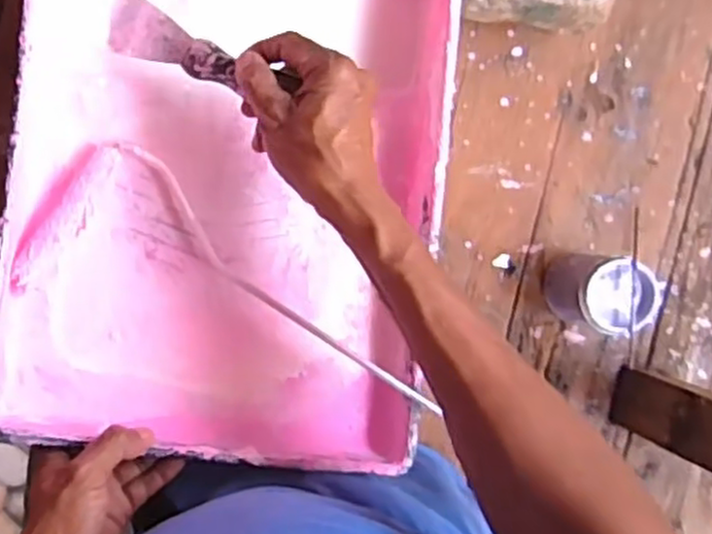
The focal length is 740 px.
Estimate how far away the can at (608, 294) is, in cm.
55.8
